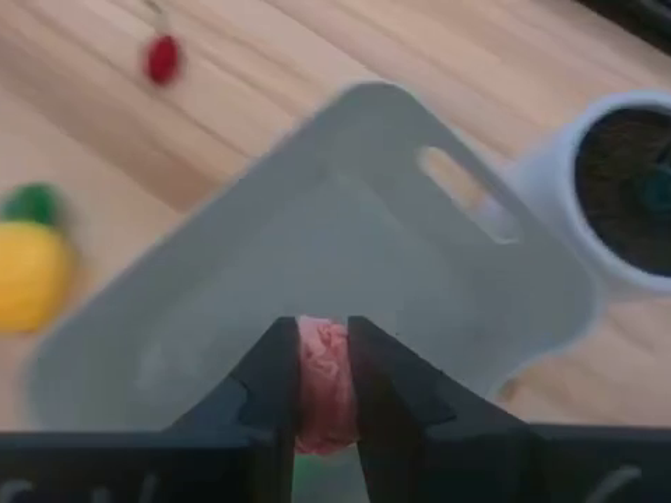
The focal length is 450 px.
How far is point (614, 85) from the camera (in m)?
0.302
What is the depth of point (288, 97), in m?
0.280
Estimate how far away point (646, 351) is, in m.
0.262
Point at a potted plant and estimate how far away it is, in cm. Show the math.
Pixel: (624, 182)
Opposite edges: (619, 94), (619, 298)
Span in pixels = 298 − 94 = 204 px
Actual span ≈ 9.8 cm
Distance from the camera = focal length × actual span / span in pixels = 450 × 9.8 / 204 = 21.6 cm
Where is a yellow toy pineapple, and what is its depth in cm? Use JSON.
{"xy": [9, 273], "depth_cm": 20.3}
